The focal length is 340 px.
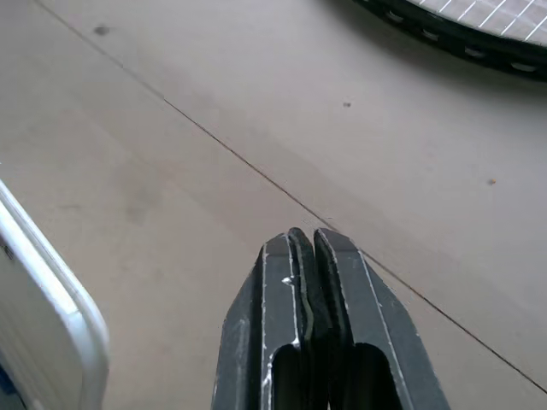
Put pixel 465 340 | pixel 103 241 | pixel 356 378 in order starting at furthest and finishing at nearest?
pixel 103 241, pixel 465 340, pixel 356 378

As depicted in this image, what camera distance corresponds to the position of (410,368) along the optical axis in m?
0.06

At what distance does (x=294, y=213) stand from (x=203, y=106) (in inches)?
3.67

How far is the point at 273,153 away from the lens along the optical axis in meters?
0.19

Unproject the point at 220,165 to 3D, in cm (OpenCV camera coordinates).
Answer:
(-2.8, -2.3, 19.4)

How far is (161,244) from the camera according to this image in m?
0.18

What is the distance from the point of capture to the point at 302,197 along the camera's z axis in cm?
17.9

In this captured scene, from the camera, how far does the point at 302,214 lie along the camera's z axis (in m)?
0.17

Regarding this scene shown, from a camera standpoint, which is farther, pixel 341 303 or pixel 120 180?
pixel 120 180

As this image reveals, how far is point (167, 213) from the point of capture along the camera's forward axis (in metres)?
0.19

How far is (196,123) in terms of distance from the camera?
0.21m

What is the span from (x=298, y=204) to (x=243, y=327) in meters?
0.12

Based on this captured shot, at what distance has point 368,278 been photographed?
6.9 cm

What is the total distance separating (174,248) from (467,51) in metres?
0.23

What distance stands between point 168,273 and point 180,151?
0.07 m

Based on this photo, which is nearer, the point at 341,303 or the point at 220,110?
the point at 341,303

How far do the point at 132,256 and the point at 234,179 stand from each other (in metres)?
0.07

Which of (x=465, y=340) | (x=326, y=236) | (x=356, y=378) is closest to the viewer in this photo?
(x=356, y=378)

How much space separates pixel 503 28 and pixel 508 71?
29 millimetres

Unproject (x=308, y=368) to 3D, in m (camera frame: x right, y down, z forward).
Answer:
(0.007, 0.030, 0.061)

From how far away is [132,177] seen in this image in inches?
7.92

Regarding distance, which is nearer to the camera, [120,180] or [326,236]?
[326,236]

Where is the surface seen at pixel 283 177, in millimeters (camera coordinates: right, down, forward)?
(8, -16, 185)
